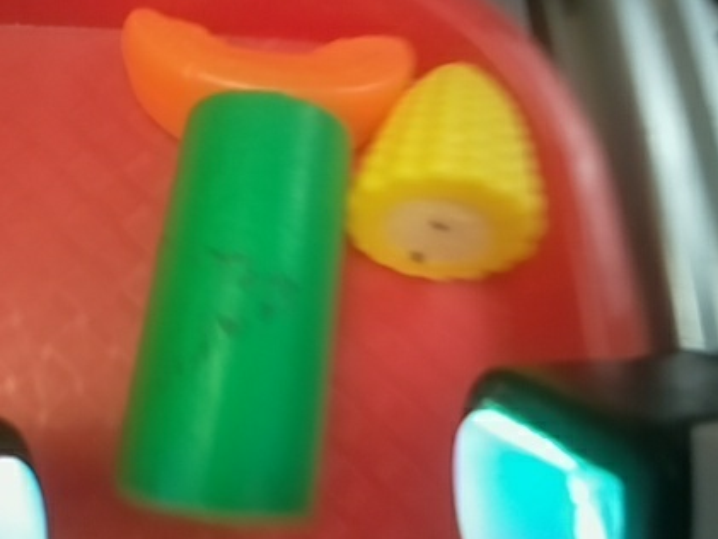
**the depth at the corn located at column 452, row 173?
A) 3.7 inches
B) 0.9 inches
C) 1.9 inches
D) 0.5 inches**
A)

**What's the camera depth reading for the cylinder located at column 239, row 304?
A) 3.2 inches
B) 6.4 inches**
A)

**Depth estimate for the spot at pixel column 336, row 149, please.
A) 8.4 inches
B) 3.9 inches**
B)

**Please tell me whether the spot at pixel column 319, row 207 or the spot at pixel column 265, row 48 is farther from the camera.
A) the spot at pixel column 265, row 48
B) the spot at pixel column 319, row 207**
A)

